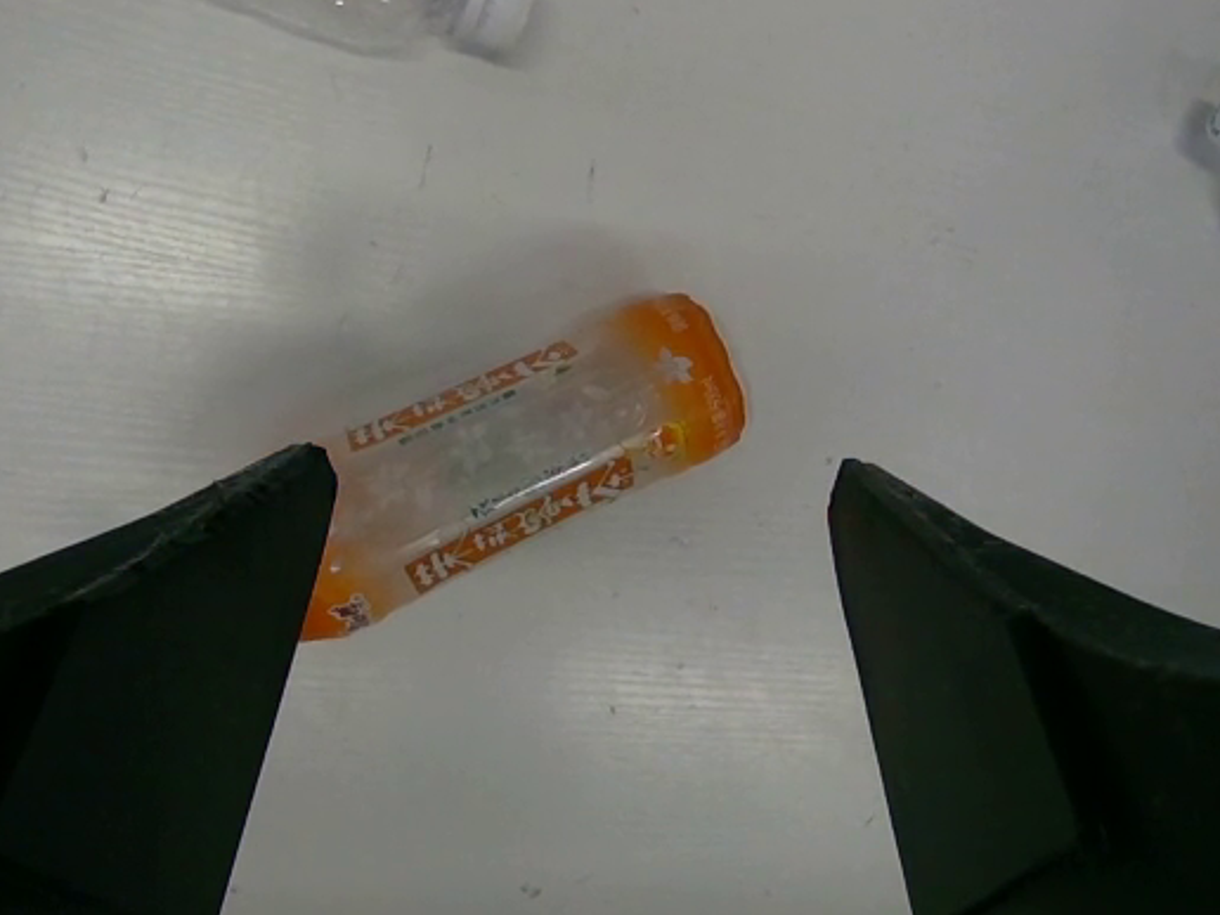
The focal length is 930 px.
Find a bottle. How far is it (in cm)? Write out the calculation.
Location: (627, 403)
Edges: (462, 383), (535, 534)
Apparent size = √((535 - 462)² + (534 - 383)²) = 168 px
True size ≈ 5.7 cm
Depth = focal length × true size / apparent size = 930 × 5.7 / 168 = 31.6 cm
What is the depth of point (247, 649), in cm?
11.7
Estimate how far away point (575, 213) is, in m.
0.361
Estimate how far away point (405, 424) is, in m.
0.312
